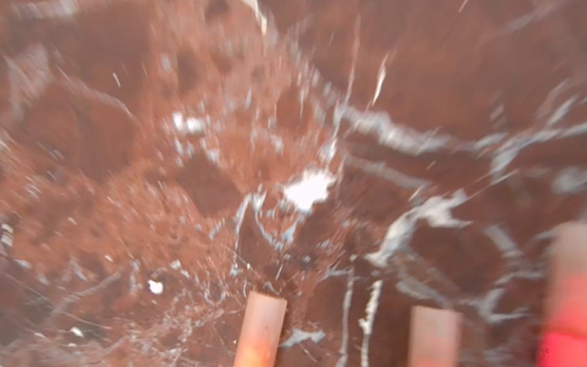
Measure how far point [52, 170] and point [217, 278] are from each other. In cm, please. Answer: roughly 10.3 cm
How far back from the lens is point [217, 278] in cm? Answer: roughly 17.0 cm
Does the camera see point [368, 351] from a shorter distance than point [52, 170]? Answer: yes
